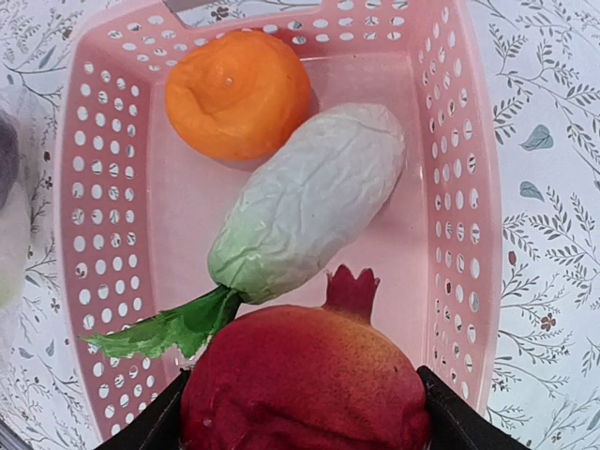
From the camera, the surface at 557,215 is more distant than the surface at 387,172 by 4.8cm.
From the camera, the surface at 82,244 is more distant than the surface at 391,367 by 8.3cm.
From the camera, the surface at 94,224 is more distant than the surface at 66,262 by 2.3cm.
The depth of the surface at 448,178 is 14.9cm.
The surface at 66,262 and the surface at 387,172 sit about 16.6cm from each other.
